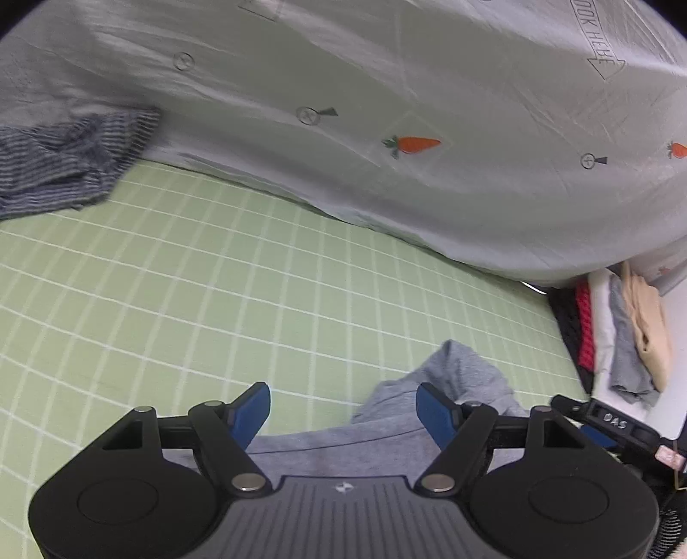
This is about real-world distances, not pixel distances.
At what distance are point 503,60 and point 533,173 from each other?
178 millimetres

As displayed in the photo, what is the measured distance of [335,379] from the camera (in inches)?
12.09

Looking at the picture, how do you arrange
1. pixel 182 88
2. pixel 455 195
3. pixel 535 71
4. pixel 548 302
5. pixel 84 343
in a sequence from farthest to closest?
pixel 548 302 → pixel 455 195 → pixel 182 88 → pixel 535 71 → pixel 84 343

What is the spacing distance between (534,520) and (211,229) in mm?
390

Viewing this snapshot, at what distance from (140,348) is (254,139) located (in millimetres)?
309

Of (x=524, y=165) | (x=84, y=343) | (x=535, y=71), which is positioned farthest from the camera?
(x=524, y=165)

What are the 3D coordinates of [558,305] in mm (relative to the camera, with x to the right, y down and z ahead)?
(483, -17, 603)

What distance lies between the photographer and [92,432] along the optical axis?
0.182 m

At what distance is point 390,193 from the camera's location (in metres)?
0.442

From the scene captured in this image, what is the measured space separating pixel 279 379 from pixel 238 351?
4.6cm

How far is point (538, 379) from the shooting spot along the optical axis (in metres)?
0.449

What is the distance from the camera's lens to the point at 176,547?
3.8cm

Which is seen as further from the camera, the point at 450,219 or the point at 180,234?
the point at 450,219

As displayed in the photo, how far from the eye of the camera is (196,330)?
0.276 m

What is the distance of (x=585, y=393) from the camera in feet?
1.635

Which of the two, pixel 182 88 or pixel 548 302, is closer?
pixel 182 88

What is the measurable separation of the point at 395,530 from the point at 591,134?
51.0cm

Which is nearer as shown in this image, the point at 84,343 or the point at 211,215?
the point at 84,343

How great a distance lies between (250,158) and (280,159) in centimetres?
4.5

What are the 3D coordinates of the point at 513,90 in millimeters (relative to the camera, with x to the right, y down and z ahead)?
(205, -270, 277)

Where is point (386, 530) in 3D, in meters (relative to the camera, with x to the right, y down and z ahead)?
(0.008, 0.038, 0.047)

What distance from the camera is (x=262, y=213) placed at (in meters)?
0.405

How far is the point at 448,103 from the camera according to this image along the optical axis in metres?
0.312
